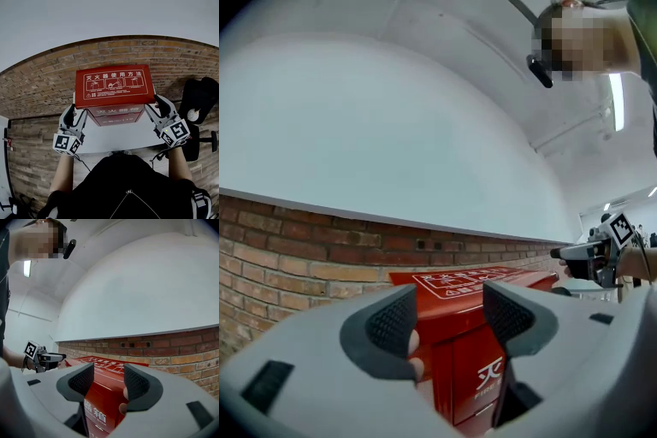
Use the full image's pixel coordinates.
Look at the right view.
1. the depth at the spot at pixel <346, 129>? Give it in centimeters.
roughly 32.9cm
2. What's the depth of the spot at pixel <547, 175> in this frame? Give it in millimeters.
roughly 1521mm
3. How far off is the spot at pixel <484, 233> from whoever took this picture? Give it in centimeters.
roughly 52.3cm
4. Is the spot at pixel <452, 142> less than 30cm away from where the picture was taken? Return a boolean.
false
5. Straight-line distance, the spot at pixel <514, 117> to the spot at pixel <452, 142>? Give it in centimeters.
roughly 170.7cm
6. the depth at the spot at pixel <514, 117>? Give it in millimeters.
roughly 1377mm
